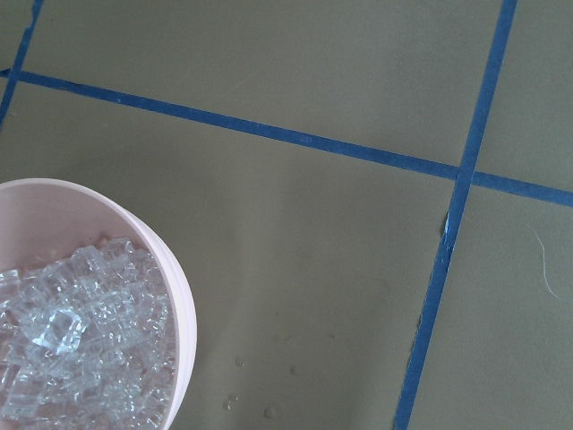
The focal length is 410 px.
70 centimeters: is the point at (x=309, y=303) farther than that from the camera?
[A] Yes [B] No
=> B
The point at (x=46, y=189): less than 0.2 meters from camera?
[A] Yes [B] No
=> B
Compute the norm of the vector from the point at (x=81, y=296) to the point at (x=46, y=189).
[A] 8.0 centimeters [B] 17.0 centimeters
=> A
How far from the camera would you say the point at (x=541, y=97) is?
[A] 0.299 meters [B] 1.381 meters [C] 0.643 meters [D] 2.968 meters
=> A
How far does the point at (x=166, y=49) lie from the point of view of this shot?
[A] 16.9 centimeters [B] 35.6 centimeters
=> B
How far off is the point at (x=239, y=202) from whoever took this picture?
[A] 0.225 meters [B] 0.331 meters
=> B
